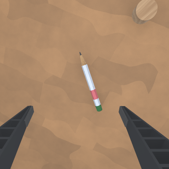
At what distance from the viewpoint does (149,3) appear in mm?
187

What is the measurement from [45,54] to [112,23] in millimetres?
130

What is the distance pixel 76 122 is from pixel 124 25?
0.649 ft

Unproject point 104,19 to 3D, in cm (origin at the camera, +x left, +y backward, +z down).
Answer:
(-3.2, -21.6, -10.8)

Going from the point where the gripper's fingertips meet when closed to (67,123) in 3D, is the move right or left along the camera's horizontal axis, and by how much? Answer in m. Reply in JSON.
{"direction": "left", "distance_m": 0.028}

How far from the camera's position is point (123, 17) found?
21.3 cm

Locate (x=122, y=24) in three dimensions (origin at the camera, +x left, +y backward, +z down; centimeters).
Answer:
(-6.2, -21.5, -10.0)

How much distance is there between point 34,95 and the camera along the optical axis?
257mm

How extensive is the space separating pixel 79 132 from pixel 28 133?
0.12 metres

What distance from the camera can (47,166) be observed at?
293 millimetres

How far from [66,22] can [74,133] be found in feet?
0.71

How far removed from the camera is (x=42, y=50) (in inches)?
9.30

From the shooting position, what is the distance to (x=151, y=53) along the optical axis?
221 millimetres

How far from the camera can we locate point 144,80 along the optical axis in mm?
231

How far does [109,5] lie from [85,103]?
17.4cm

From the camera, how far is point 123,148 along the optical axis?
0.865 ft

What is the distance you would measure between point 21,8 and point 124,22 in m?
0.18

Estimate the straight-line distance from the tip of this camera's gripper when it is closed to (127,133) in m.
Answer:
0.18

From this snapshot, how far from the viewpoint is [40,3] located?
219 millimetres

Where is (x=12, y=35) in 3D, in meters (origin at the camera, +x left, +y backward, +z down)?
(0.137, -0.235, -0.093)
